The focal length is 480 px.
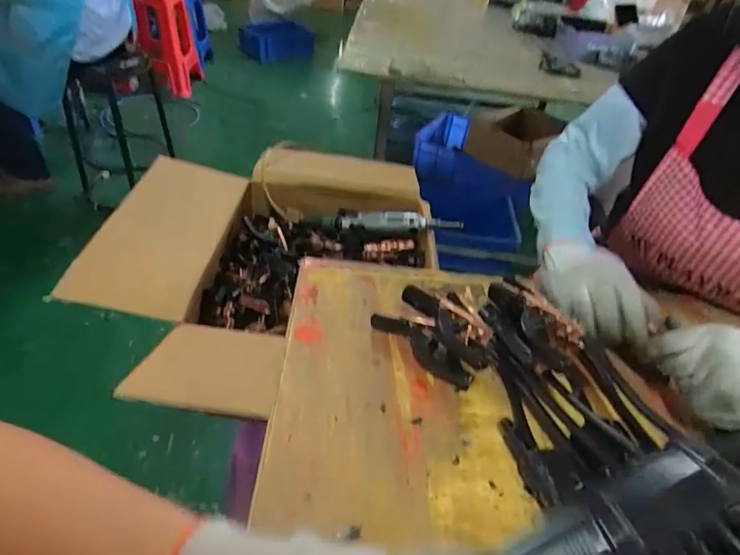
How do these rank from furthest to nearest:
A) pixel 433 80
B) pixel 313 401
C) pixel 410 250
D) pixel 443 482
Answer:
pixel 433 80
pixel 410 250
pixel 313 401
pixel 443 482

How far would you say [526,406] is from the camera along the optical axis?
45.7 centimetres

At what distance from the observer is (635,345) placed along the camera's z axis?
0.488m

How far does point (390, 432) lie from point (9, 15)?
194.5cm

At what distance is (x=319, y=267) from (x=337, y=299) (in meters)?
0.050

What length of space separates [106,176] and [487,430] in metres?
2.108

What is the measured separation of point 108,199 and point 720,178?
84.56 inches

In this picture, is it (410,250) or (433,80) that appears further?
(433,80)

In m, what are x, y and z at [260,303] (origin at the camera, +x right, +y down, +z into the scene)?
(-0.176, 0.041, 0.769)

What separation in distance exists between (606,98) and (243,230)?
0.658 metres

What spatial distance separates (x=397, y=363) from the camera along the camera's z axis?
48.1cm

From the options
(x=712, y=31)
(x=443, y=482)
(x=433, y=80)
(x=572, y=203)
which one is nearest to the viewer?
(x=443, y=482)

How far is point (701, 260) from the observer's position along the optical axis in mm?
580

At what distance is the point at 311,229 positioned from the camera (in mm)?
937

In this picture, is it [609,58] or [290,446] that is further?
[609,58]

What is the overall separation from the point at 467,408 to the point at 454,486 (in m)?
0.079

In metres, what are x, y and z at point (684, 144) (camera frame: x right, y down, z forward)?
(0.379, -0.160, 0.575)

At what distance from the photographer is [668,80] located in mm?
587

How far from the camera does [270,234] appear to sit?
90.3cm

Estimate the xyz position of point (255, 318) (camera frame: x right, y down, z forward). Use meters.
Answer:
(-0.190, 0.068, 0.796)

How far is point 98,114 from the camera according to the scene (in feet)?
7.821

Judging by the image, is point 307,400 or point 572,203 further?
point 572,203

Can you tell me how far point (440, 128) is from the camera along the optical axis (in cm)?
260.0
